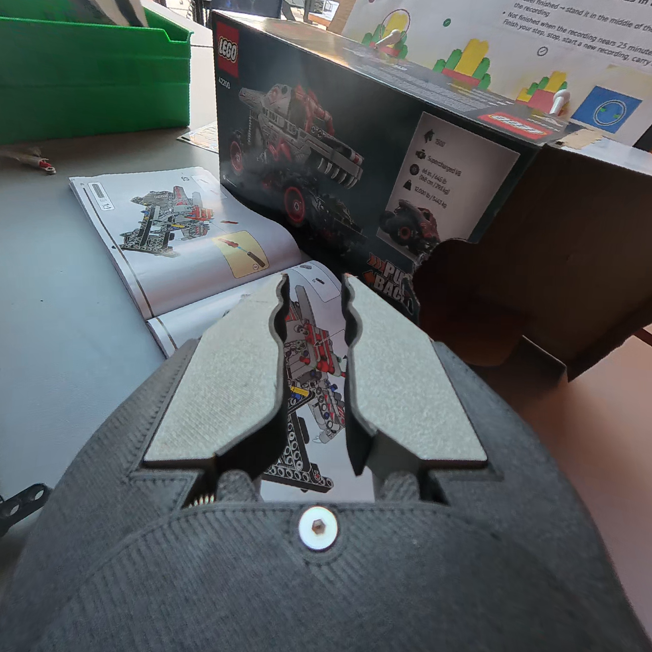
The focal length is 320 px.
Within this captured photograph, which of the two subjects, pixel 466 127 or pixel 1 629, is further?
pixel 466 127

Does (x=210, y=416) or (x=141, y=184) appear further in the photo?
(x=141, y=184)

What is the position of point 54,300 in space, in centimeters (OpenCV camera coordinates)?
(-17.8, -1.8, 20.5)

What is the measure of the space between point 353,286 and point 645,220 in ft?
0.588

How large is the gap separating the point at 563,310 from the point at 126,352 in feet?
0.977

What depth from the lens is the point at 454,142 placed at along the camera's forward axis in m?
0.159

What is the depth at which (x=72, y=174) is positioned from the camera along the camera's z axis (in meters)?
0.297

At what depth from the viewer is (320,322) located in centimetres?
22.3

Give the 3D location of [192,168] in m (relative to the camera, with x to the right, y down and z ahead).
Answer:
(-0.149, -0.176, 0.343)

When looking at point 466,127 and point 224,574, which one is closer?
point 224,574

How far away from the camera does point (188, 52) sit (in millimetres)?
347

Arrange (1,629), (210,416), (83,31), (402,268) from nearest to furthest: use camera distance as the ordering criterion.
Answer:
(1,629) < (210,416) < (402,268) < (83,31)

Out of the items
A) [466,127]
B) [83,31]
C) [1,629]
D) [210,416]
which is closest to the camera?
[1,629]

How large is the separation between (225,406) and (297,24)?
1.130ft

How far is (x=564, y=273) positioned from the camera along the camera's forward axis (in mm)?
224

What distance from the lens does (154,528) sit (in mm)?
51

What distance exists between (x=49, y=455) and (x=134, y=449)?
0.130 m

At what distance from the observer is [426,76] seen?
20.5 cm

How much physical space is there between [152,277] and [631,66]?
35.6 centimetres

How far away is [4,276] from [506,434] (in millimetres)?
295

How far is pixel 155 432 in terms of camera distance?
0.225ft

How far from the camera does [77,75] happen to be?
29.7cm

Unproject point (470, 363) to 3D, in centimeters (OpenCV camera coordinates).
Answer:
(9.9, 2.5, 22.5)
